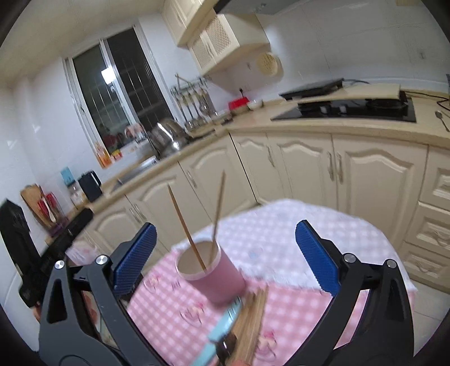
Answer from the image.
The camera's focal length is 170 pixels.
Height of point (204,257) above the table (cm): 8
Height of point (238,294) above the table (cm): 0
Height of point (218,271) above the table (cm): 9
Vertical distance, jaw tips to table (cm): 22
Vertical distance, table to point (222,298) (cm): 2
